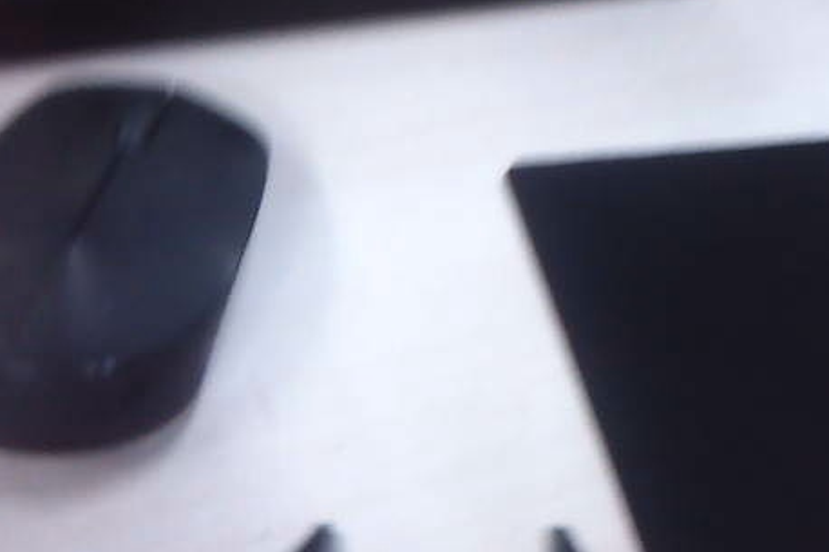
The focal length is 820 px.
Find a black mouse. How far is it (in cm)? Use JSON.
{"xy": [85, 248], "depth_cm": 16.6}
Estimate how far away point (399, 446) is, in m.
0.198
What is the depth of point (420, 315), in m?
0.219
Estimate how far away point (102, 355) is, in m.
0.158
